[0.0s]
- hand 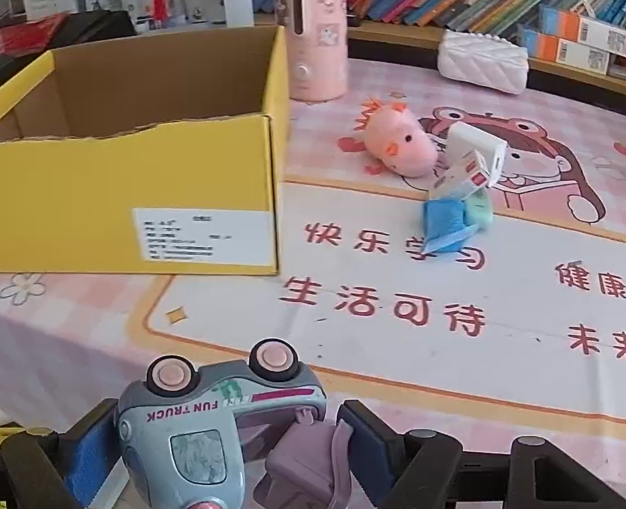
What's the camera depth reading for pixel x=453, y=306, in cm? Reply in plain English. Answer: Pixel x=453, y=306 lies at roughly 32.2 centimeters from the camera.
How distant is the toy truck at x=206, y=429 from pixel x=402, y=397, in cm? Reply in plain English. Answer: The real-world distance between pixel x=402, y=397 and the toy truck at x=206, y=429 is approximately 18.2 centimeters.
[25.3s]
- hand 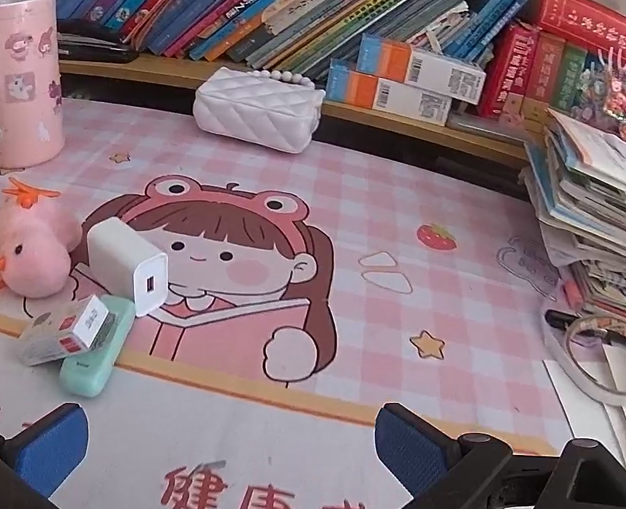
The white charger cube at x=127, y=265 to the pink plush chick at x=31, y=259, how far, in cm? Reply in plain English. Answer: The real-world distance between the white charger cube at x=127, y=265 and the pink plush chick at x=31, y=259 is approximately 6.4 centimeters.
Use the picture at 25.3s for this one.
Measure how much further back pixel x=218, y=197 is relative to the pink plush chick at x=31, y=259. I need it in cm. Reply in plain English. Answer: The camera's distance to pixel x=218, y=197 is greater than its distance to the pink plush chick at x=31, y=259 by 15.5 centimeters.
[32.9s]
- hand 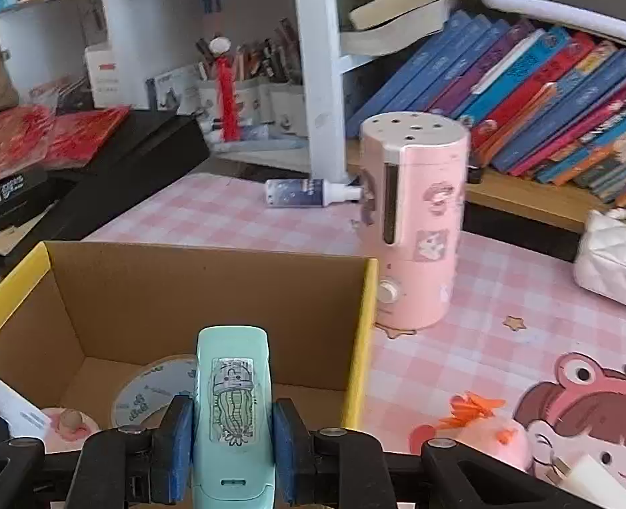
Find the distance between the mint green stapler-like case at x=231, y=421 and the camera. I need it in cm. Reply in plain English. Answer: In camera coordinates, the mint green stapler-like case at x=231, y=421 has a depth of 12.3 centimeters.
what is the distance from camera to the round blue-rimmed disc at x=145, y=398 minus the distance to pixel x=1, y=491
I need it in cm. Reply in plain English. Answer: The extra depth of the round blue-rimmed disc at x=145, y=398 over pixel x=1, y=491 is 24.7 centimeters.
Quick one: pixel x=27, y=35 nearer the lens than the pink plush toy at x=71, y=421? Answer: No.
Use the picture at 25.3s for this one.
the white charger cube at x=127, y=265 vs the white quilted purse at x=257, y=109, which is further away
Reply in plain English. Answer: Between the white charger cube at x=127, y=265 and the white quilted purse at x=257, y=109, the one lying at greater depth is the white quilted purse.
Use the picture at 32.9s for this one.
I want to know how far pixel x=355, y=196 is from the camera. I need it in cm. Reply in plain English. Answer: Pixel x=355, y=196 sits 59.2 centimeters from the camera.
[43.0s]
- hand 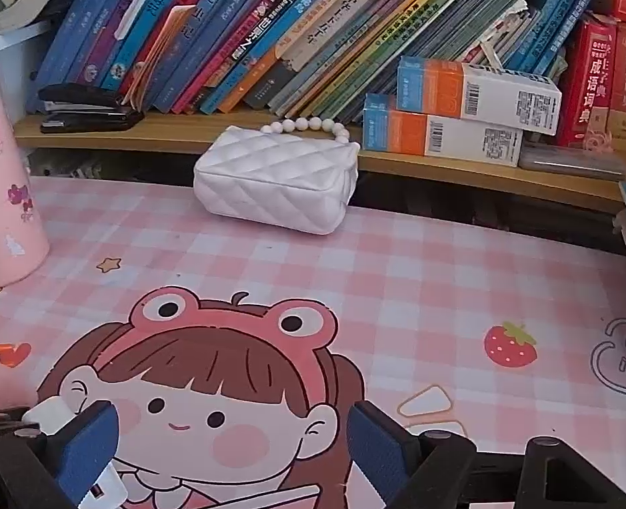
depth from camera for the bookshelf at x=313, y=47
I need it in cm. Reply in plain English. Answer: In camera coordinates, the bookshelf at x=313, y=47 has a depth of 47.3 centimeters.
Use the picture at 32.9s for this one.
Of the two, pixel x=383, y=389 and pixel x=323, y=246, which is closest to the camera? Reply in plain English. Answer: Of pixel x=383, y=389 and pixel x=323, y=246, the shallower in depth is pixel x=383, y=389.
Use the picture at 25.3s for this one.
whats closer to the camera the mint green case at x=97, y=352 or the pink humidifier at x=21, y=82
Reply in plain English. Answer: Of the pink humidifier at x=21, y=82 and the mint green case at x=97, y=352, the one nearer the lens is the mint green case.
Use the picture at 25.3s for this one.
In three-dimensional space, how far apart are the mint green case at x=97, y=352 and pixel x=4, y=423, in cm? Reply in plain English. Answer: From the mint green case at x=97, y=352 to pixel x=4, y=423 it is 6.6 centimeters.
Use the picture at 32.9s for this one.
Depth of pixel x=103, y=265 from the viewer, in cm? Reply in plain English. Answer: The image puts pixel x=103, y=265 at a depth of 33.0 centimeters.
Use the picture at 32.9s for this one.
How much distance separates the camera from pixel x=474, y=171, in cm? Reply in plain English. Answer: In camera coordinates, pixel x=474, y=171 has a depth of 56.6 centimeters.
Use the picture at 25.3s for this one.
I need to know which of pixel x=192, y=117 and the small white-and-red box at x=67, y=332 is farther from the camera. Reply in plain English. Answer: In terms of distance to the camera, between pixel x=192, y=117 and the small white-and-red box at x=67, y=332 the larger belongs to pixel x=192, y=117.
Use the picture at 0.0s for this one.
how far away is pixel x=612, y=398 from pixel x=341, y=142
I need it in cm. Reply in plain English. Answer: The real-world distance between pixel x=341, y=142 and pixel x=612, y=398 is approximately 34.6 centimeters.
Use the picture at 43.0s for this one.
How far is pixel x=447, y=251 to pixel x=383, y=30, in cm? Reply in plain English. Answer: Pixel x=383, y=30 lies at a distance from pixel x=447, y=251 of about 21.6 centimeters.
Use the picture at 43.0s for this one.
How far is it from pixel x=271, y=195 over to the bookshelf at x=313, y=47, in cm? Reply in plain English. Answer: From pixel x=271, y=195 to the bookshelf at x=313, y=47 it is 19.2 centimeters.
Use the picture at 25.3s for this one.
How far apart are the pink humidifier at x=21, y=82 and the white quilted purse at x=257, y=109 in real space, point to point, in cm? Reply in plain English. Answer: The Euclidean distance from the pink humidifier at x=21, y=82 to the white quilted purse at x=257, y=109 measures 22.8 centimeters.
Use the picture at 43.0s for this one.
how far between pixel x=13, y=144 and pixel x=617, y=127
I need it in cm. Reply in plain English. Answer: Straight-line distance, pixel x=13, y=144 to pixel x=617, y=127: 58.0 centimeters.
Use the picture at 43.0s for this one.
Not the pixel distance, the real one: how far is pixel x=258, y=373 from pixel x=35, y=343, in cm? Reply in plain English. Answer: Pixel x=258, y=373 and pixel x=35, y=343 sit about 15.9 centimeters from each other.
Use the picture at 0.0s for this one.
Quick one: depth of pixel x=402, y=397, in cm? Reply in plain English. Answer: The distance from the camera to pixel x=402, y=397 is 26.7 centimeters.
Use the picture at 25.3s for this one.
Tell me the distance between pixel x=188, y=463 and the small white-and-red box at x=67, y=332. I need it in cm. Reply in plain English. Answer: From pixel x=188, y=463 to the small white-and-red box at x=67, y=332 it is 9.0 centimeters.
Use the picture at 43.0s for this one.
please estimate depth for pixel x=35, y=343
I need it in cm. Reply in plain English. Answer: The camera is separated from pixel x=35, y=343 by 30.2 centimeters.
